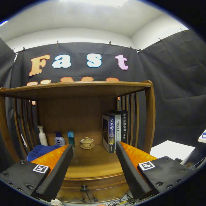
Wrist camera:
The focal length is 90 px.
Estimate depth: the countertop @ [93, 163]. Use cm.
35.5cm
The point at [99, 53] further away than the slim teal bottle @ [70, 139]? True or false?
true
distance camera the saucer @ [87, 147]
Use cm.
50.2cm
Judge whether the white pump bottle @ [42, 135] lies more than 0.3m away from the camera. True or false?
true
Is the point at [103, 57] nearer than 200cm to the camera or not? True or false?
true
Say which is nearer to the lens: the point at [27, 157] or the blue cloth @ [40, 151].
the point at [27, 157]
